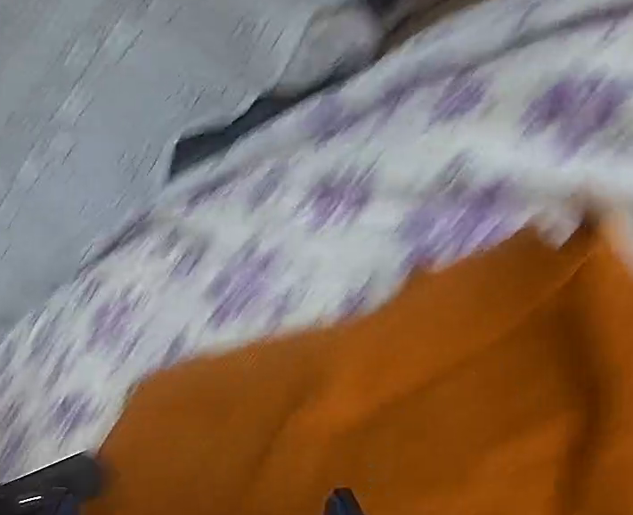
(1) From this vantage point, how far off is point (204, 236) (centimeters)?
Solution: 43.5 centimeters
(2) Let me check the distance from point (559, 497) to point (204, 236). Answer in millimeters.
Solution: 352 millimeters
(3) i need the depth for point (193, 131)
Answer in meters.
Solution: 0.606 meters
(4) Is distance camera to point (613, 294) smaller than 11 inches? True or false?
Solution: true
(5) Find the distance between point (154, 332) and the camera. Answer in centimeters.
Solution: 40.6 centimeters
